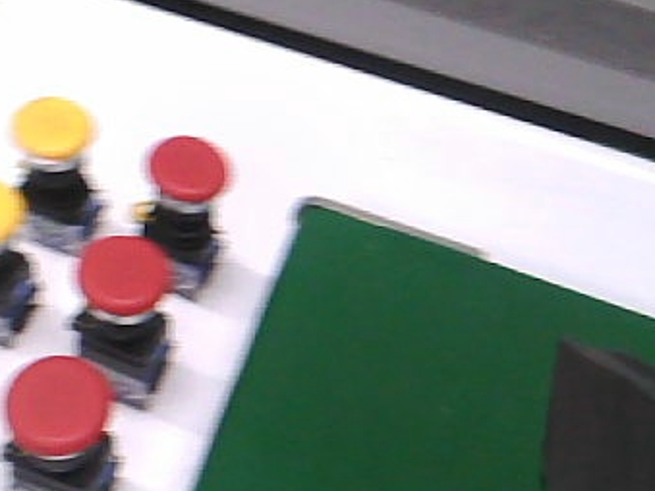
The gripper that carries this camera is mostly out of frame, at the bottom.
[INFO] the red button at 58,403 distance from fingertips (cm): 22.5
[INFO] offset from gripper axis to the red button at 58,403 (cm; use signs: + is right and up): -5.5, -11.0
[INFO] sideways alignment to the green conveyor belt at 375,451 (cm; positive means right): 5.6
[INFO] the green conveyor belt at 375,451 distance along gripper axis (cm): 18.6
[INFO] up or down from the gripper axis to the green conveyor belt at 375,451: down
